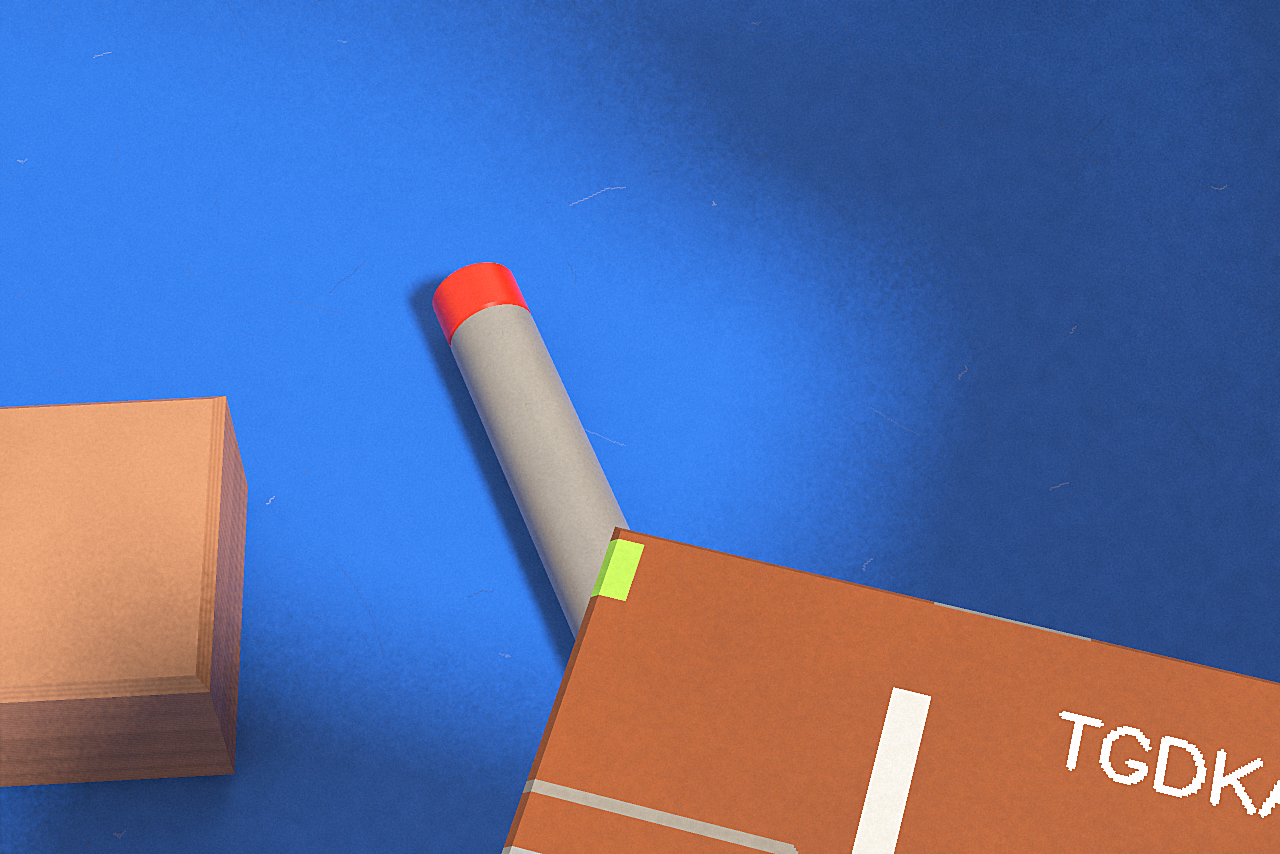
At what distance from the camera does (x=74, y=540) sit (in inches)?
14.90

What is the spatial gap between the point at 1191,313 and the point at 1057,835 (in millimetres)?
265

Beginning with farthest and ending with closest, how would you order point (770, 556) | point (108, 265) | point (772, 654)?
point (108, 265) > point (770, 556) > point (772, 654)

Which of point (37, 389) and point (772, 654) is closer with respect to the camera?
point (772, 654)

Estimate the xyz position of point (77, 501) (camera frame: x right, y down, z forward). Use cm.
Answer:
(-9.2, 1.2, 38.3)

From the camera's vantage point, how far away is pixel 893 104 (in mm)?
479

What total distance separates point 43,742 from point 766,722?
0.20m

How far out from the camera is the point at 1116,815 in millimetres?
199

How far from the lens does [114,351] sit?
441 millimetres

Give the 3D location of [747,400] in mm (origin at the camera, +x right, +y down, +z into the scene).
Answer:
(20, -5, 434)

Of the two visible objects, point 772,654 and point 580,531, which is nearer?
point 772,654

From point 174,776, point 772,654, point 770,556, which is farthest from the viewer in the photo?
point 770,556

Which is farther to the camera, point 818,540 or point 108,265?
point 108,265

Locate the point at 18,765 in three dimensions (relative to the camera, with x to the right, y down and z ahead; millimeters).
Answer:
(-101, 55, 379)

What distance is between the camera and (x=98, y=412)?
39.4 centimetres

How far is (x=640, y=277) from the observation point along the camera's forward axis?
452mm

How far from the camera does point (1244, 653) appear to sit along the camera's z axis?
402 millimetres

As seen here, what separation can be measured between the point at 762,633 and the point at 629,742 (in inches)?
0.64

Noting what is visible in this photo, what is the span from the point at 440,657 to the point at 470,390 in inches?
2.04

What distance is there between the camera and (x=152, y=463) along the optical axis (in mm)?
388

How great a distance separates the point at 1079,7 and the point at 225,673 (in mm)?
236

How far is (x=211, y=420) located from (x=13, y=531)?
3.7 cm

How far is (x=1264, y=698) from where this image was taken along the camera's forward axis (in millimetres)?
205
